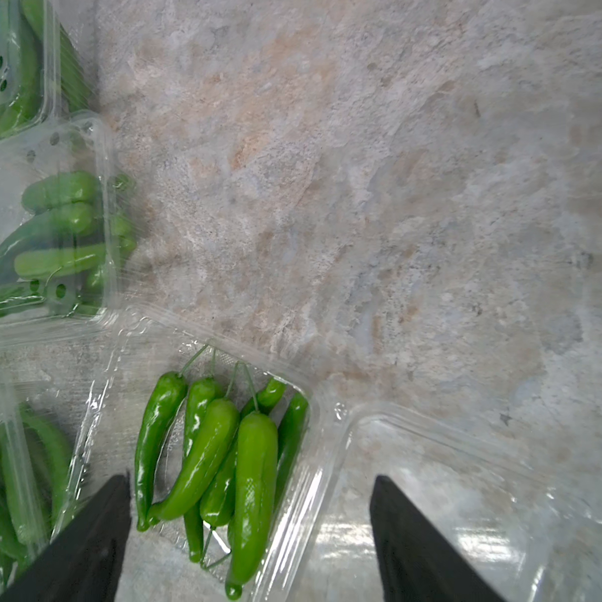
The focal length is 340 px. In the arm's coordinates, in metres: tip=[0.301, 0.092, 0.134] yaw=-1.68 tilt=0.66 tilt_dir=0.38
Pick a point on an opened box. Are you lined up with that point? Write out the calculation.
Opened box: pixel (447, 494)
Going straight down, the gripper lands at: (326, 410)
Error right in the image ≈ 0.066 m
Error up in the image ≈ -0.038 m
Image right, in the arm's axes = (cos(yaw), sin(yaw)) = (cos(-1.68), sin(-1.68)) = (-0.109, -0.994)
Image up, in the arm's axes = (-sin(yaw), cos(yaw)) = (0.994, -0.109)
Move = error right × image right + error up × image up = 0.066 × (-0.109, -0.994) + (-0.038) × (0.994, -0.109) = (-0.045, -0.061) m
Target = tip + move = (0.301, 0.092) + (-0.045, -0.061) = (0.256, 0.031) m
Length of the move = √((-0.045)² + (-0.061)²) = 0.076 m
Lined up (within 0.02 m)? 0.076 ≥ 0.02, so no
